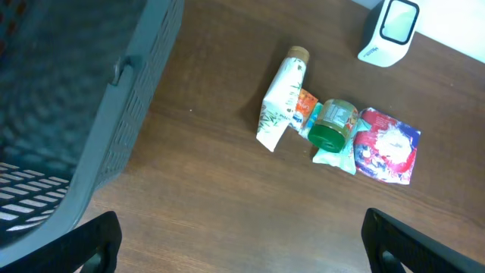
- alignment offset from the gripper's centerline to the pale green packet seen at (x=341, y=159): 19.1 cm right; 17.9 cm down
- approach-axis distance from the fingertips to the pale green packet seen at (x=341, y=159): 34.2 cm
